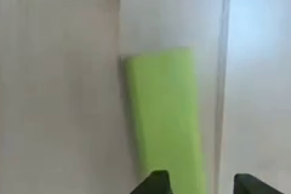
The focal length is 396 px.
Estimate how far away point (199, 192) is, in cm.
15.7
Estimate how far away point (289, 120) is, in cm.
16.9
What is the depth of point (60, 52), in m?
0.156
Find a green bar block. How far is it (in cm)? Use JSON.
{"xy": [166, 137], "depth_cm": 15.1}
